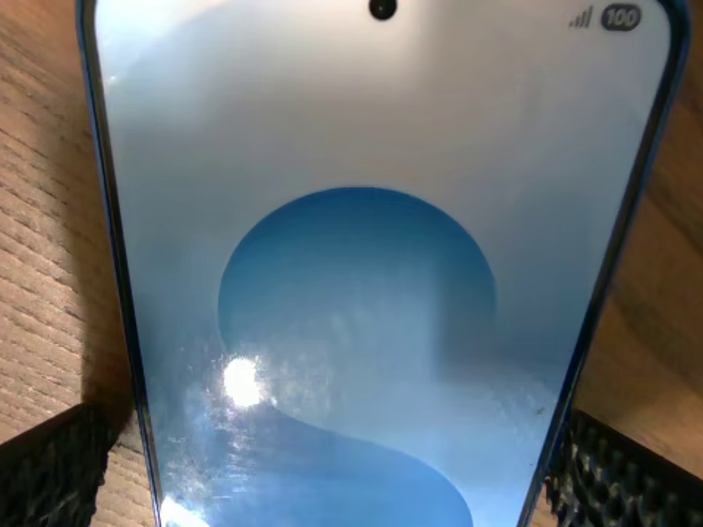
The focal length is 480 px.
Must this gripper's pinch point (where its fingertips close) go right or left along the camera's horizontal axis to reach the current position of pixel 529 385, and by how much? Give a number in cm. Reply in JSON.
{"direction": "right", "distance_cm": 3.7}

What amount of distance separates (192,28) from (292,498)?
8.8 centimetres

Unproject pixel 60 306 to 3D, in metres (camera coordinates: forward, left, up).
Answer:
(0.084, 0.053, -0.008)

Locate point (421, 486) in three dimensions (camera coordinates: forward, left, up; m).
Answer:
(0.096, -0.014, -0.045)

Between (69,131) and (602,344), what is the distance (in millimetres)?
100

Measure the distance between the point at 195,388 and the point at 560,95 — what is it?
0.253ft

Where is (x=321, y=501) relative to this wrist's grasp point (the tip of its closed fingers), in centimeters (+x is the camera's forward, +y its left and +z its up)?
(0.3, 0.1, -1.5)

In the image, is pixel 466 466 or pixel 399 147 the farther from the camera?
pixel 466 466

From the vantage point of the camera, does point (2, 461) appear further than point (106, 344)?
No

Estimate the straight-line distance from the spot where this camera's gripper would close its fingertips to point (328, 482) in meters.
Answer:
0.01

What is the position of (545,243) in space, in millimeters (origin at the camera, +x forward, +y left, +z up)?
(77, -31, 3)

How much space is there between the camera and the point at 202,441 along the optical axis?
0.09 meters

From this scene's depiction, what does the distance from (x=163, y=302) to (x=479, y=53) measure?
0.205ft

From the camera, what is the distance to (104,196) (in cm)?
7.6

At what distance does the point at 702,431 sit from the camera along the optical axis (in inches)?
3.99

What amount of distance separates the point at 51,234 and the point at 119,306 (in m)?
0.02

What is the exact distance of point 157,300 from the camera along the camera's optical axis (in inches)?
3.14

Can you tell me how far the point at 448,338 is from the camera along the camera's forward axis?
0.272 feet

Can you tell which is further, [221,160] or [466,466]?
[466,466]

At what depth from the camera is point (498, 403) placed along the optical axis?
3.49 inches

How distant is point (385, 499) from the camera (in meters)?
0.10

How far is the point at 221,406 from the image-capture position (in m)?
0.09

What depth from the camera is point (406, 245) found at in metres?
0.08
